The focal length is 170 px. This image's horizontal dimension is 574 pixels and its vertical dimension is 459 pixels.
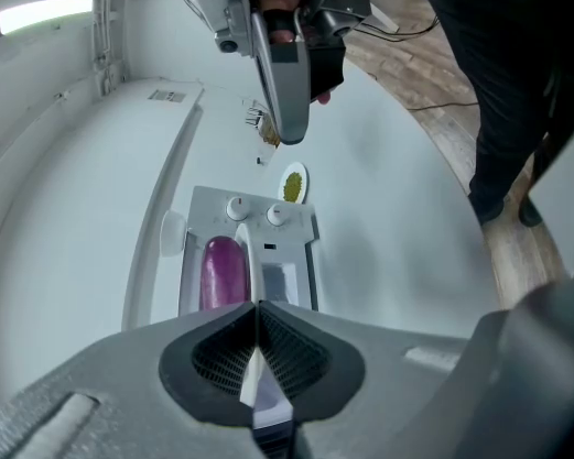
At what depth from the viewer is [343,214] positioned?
30.5cm

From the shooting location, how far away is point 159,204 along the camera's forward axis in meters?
1.252

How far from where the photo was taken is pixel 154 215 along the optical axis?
119.3 centimetres

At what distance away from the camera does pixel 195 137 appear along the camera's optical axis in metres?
1.791

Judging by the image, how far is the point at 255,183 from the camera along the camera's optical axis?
1.917m

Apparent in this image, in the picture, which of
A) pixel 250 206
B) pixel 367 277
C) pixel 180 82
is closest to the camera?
pixel 367 277

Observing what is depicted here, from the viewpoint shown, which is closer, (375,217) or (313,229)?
(375,217)

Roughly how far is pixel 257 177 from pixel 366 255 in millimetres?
1912

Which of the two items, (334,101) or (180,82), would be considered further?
(180,82)

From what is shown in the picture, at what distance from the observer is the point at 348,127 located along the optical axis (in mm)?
300

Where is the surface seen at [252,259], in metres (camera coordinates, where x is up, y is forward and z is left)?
(-0.025, 0.135, 0.028)

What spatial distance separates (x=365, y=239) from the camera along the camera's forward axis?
0.260 m

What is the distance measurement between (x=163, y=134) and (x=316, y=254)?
6.996 ft

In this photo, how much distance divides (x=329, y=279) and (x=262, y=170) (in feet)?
6.611

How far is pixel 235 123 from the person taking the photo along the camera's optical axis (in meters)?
2.276

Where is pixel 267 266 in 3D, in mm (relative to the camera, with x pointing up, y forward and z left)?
(-75, 327, 38)

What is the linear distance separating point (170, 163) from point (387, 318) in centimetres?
206.6

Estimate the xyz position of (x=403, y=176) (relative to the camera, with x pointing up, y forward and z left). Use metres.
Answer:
(0.071, 0.210, -0.165)

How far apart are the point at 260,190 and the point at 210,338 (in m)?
0.717

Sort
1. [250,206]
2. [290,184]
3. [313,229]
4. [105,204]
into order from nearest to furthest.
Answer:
[250,206] → [313,229] → [290,184] → [105,204]

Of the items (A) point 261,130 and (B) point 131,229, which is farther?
(A) point 261,130

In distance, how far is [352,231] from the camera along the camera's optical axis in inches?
11.22

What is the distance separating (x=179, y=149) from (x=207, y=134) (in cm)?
50.8
